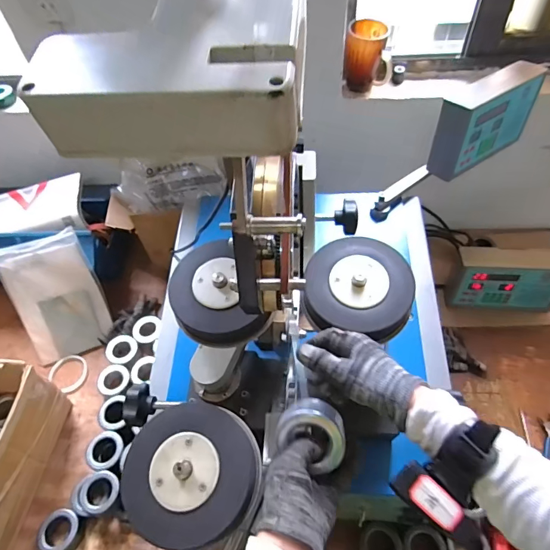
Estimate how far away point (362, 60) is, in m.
0.805
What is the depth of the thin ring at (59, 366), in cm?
91.5
